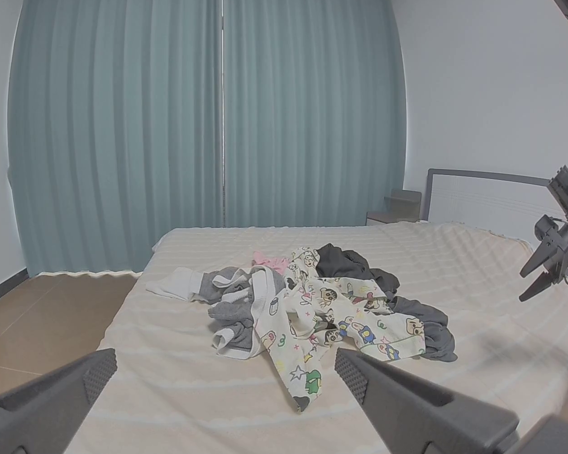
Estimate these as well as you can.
[request] camera to the surface at (391, 257) distance pls
Roughly is fine. Use a full sentence.
[reply] The camera depth at the surface at (391, 257) is 101 centimetres.
[request] Depth estimate for the surface at (272, 78), please. Roughly is fine. Use a full sentence.
[reply] In camera coordinates, the surface at (272, 78) has a depth of 158 centimetres.
[request] Estimate, in the real 3D scene, the distance from the surface at (223, 404) to the surface at (272, 78). Roughly is fine. Use a full sentence.
[reply] The real-world distance between the surface at (223, 404) and the surface at (272, 78) is approximately 188 centimetres.
[request] What's the camera depth reading for the surface at (92, 93)? Roughly is fine. Use a full sentence.
[reply] The z-distance from the camera to the surface at (92, 93) is 113 centimetres.
[request] Is the separation between the surface at (10, 247) and the camera under 60 centimetres?
[reply] no
